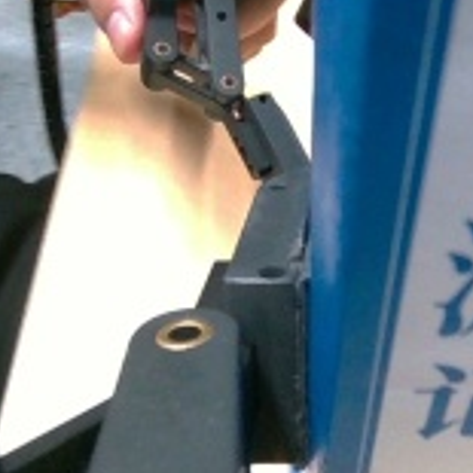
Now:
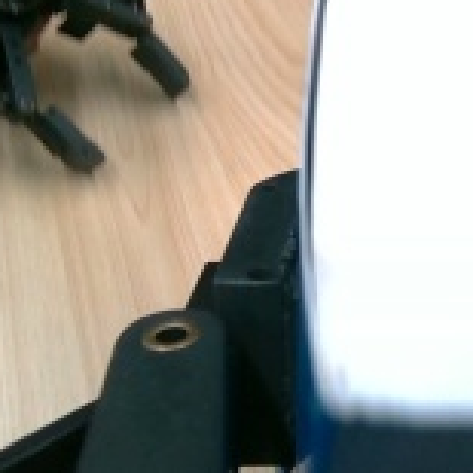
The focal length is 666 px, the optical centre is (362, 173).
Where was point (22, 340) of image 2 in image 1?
hidden
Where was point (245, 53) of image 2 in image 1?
hidden
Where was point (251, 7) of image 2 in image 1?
out of view
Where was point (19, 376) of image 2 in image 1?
hidden
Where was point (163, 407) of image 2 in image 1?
on the gripper
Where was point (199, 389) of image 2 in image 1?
on the gripper
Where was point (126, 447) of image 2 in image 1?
on the gripper
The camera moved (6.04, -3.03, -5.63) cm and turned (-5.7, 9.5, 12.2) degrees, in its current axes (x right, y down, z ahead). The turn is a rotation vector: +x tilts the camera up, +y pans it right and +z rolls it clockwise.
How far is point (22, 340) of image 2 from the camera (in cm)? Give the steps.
Same point in image 1: hidden, so can't triangulate
Estimated depth ≈ 29.3 cm
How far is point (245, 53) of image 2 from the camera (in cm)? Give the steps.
Same point in image 1: hidden, so can't triangulate
Estimated depth ≈ 45.9 cm
